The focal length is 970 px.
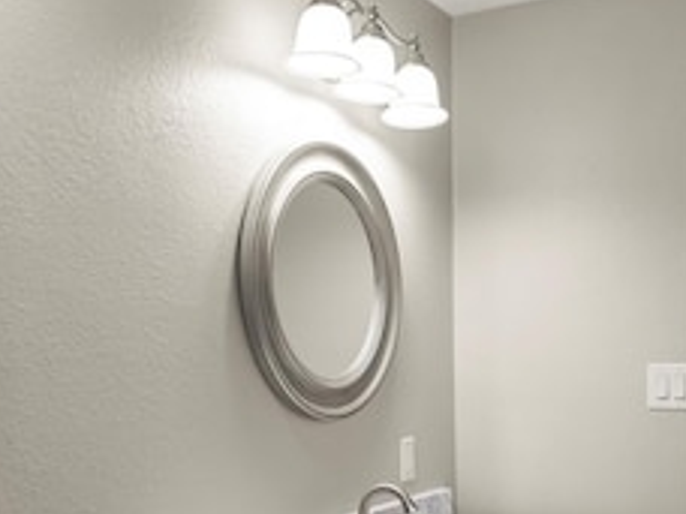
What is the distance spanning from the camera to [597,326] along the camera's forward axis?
8.55 feet

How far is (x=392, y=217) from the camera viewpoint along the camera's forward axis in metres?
2.52

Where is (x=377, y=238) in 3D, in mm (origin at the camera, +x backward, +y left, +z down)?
(-2408, -88, -39)

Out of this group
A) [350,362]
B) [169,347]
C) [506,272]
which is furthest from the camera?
[506,272]

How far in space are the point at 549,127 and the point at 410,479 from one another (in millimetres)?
1040

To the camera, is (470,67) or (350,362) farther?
(470,67)

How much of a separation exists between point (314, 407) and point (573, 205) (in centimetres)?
99

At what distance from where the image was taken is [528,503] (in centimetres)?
265

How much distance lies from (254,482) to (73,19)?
933 millimetres

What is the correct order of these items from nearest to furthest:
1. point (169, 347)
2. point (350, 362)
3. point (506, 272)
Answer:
point (169, 347)
point (350, 362)
point (506, 272)

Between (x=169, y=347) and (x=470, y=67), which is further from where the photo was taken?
(x=470, y=67)

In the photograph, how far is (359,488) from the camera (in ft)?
7.55

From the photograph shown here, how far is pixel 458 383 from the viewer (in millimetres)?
2786

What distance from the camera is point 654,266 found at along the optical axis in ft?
8.31

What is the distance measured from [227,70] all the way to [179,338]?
54 cm

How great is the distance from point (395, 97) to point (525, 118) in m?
0.66

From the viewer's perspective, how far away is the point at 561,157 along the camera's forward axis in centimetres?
269

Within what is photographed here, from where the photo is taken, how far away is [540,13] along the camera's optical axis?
276 centimetres

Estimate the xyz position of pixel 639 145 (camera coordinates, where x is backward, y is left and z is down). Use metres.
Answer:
(-2.58, -0.79, -0.29)

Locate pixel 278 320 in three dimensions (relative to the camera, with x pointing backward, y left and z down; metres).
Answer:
(-2.03, 0.13, 0.14)

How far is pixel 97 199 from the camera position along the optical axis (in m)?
1.65

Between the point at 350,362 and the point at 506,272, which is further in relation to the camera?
the point at 506,272

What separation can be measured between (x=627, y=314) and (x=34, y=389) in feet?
5.32
